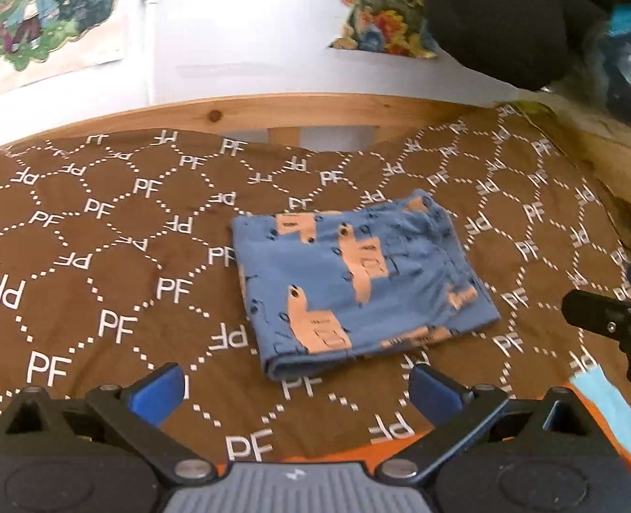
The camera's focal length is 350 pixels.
Q1. Report the depth value at pixel (490, 408). A rough figure will do.
A1. Approximately 8 cm.

Q2. Report the depth value at the brown blanket at (55, 259). A rough figure will do.
A2. Approximately 25 cm.

Q3. Report the depth value at the folded blue pants at (357, 283). A rough figure will do.
A3. Approximately 31 cm.

Q4. Report the depth value at pixel (138, 376). A rough figure will do.
A4. Approximately 23 cm.

Q5. Report the depth value at pixel (30, 135). A rough figure will do.
A5. Approximately 40 cm.

Q6. Report the depth value at pixel (500, 96). A rough figure will do.
A6. Approximately 71 cm.

Q7. please estimate depth for pixel (152, 2)
A rough figure will do.
A7. Looks like 42 cm.

